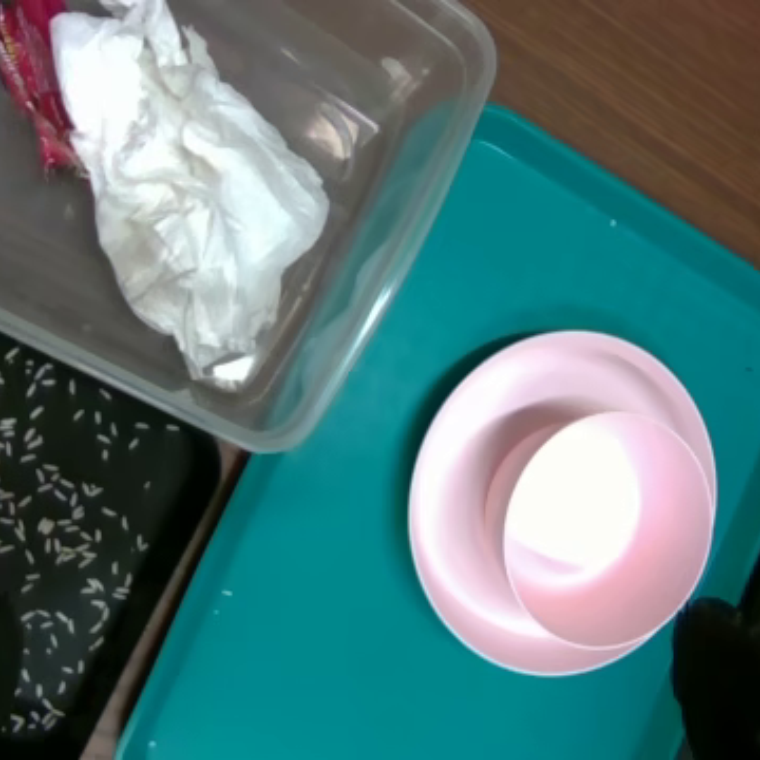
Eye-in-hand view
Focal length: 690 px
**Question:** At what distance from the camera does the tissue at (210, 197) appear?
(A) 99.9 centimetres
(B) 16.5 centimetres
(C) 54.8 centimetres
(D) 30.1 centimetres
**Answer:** (D) 30.1 centimetres

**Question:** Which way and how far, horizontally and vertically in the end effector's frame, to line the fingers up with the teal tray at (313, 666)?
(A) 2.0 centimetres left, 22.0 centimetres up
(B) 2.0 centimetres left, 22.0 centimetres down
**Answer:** (B) 2.0 centimetres left, 22.0 centimetres down

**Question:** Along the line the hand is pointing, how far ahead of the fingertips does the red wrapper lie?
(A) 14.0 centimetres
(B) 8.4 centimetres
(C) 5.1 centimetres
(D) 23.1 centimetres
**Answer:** (D) 23.1 centimetres

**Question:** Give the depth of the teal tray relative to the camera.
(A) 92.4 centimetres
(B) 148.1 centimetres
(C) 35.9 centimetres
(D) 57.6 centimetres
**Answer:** (C) 35.9 centimetres

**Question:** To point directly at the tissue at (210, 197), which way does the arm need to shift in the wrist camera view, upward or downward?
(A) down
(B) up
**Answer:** (B) up

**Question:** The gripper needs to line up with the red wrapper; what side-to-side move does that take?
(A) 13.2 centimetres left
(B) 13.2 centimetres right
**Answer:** (A) 13.2 centimetres left

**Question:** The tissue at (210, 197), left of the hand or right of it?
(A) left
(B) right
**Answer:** (A) left

